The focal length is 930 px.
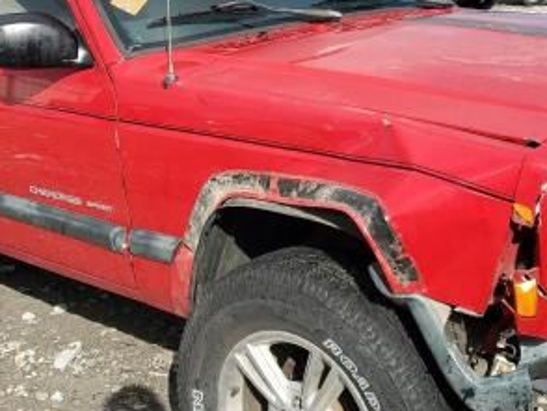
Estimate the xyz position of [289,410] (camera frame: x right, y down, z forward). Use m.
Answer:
(0.05, 0.61, 2.79)

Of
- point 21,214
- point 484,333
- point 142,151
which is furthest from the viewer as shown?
point 21,214

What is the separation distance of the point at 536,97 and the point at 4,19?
1689 mm

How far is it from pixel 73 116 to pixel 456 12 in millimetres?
1664

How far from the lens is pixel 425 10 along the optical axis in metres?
3.88

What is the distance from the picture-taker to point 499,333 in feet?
8.02

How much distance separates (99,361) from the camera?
433 cm

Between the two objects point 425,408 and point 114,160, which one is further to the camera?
point 114,160

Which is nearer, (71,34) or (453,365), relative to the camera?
(453,365)

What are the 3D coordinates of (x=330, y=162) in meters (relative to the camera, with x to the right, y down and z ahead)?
(0.15, -0.11, 2.50)

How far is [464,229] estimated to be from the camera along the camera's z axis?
222 cm

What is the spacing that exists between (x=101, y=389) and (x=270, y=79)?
1.89 metres

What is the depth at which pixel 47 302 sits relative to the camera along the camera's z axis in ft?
16.6

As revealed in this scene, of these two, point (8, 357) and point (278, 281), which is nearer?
point (278, 281)

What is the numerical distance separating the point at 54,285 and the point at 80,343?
855 millimetres

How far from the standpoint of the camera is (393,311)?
8.11ft

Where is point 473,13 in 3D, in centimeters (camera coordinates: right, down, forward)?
(83, -79, 384)

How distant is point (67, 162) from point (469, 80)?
1515 millimetres

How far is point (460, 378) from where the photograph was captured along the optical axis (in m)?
2.29

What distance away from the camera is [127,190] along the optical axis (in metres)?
3.19

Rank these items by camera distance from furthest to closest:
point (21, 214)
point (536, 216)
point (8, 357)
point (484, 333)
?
point (8, 357), point (21, 214), point (484, 333), point (536, 216)

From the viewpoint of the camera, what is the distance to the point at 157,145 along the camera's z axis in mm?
3000

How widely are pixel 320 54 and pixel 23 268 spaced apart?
10.5 ft
